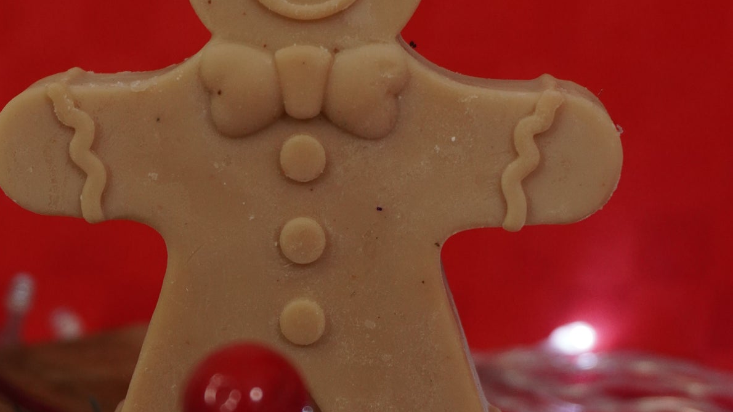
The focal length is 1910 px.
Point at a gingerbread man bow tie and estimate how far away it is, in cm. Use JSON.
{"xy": [305, 87], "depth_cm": 22.5}
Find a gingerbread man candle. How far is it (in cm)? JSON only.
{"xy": [318, 171], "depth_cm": 22.8}
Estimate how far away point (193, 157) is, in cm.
23.1
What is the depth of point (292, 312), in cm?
23.1
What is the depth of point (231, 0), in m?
0.23
